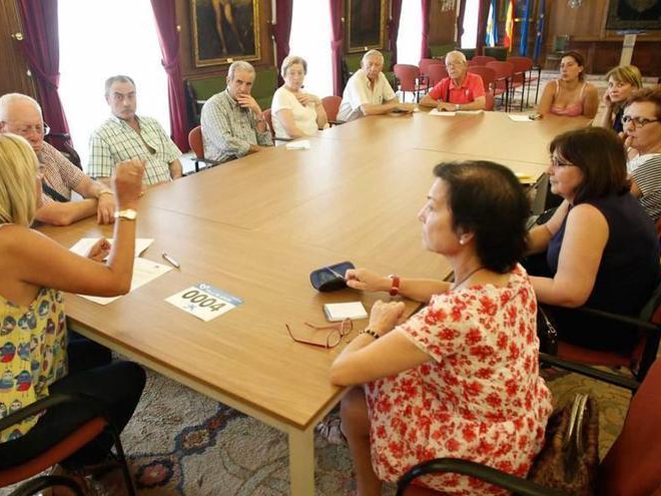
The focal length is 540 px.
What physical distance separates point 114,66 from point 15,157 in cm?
490

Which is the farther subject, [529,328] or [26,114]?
[26,114]

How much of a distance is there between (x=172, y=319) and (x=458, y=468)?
2.76 ft

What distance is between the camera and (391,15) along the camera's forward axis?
10.1 meters

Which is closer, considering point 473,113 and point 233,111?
point 233,111

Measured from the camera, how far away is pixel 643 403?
47.6 inches

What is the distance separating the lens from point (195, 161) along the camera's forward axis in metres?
3.82

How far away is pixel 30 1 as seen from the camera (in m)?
4.69

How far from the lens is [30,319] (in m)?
1.35

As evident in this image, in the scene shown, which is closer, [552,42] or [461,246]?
[461,246]

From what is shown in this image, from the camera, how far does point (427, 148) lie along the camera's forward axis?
3604 millimetres

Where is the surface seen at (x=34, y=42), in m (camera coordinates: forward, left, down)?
(4.83, 2.76, -1.92)

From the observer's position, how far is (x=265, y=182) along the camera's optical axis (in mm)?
2832

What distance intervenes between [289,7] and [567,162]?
6.57 meters

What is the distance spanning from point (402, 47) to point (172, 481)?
10.7m

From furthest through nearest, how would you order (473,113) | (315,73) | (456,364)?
(315,73) → (473,113) → (456,364)

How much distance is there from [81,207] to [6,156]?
1029mm

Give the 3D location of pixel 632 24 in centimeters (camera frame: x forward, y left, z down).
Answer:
(1323, -713, -530)

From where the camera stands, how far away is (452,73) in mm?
5203

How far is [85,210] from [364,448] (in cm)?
158

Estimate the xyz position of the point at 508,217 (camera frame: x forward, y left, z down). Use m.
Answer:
(1.20, -0.39, -0.07)

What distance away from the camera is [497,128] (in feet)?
13.9

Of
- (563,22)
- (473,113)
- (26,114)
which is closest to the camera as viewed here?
(26,114)
